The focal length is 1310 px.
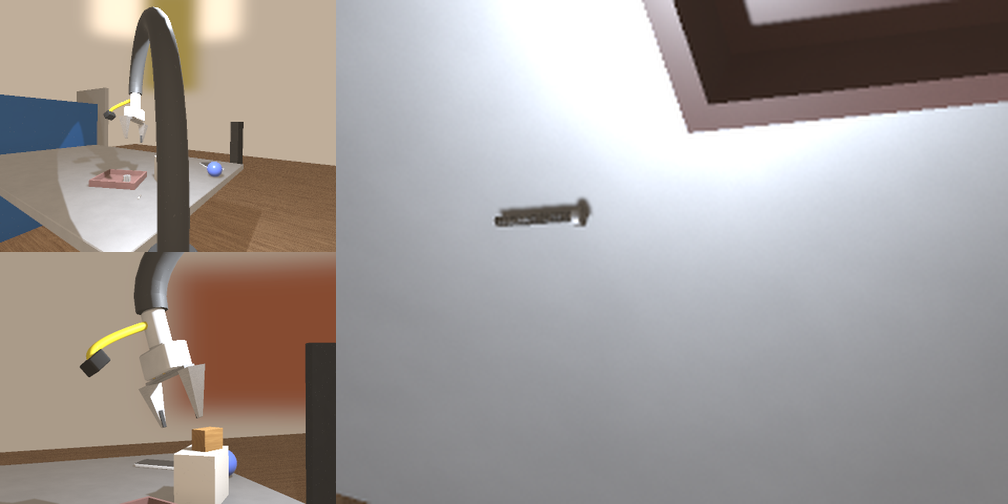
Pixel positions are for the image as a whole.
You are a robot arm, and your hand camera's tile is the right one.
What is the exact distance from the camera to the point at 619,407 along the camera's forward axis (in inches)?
15.60

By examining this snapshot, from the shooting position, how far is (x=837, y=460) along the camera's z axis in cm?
38.5

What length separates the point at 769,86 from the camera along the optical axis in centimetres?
28.3

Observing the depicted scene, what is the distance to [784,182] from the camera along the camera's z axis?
0.324 m

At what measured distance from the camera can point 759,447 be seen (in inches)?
15.38

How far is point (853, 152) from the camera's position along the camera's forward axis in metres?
0.312

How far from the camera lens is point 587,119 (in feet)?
1.078
